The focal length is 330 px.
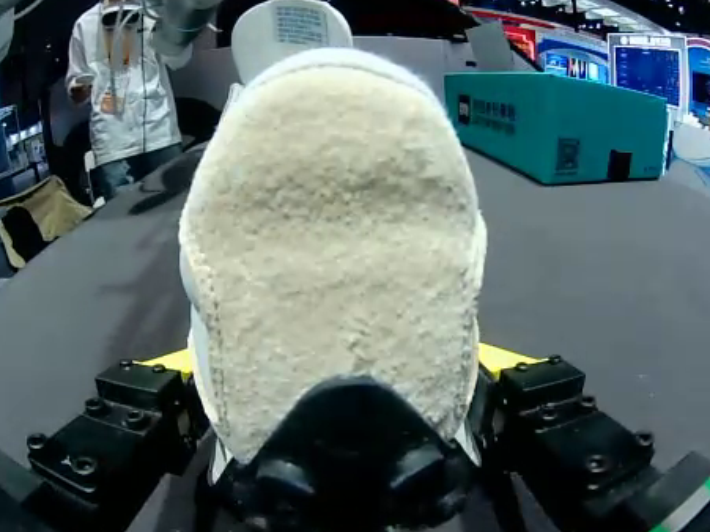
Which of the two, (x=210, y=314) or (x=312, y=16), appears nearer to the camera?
(x=210, y=314)

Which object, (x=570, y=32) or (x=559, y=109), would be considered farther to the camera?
(x=570, y=32)

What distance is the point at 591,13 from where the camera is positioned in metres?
3.72

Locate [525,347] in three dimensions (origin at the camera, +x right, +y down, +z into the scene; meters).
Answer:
(0.086, 0.043, 0.151)

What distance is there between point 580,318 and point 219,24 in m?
2.84

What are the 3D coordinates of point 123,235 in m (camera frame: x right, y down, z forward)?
(-0.248, -0.026, 0.296)

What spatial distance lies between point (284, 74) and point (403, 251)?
0.04 meters

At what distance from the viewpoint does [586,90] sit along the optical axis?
0.30 metres

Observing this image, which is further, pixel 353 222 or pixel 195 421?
pixel 195 421

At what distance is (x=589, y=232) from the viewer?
250 millimetres

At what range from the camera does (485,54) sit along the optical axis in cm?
71.8

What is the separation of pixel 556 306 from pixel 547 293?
0.044 ft

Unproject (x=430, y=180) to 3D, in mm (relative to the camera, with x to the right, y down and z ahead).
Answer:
(15, -16, 61)

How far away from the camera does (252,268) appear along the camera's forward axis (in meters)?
0.06

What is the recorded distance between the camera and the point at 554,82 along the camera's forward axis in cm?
29.6

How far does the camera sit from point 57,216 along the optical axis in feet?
4.17

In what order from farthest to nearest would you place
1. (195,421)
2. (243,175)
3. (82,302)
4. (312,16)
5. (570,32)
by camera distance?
(570,32) → (82,302) → (312,16) → (195,421) → (243,175)

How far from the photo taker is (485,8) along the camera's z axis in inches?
153.60

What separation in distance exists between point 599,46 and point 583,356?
7.23 meters

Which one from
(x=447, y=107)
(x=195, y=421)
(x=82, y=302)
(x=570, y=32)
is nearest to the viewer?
(x=195, y=421)

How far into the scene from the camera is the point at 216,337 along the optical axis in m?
0.06

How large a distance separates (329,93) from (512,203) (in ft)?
1.03

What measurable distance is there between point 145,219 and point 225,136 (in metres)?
0.35
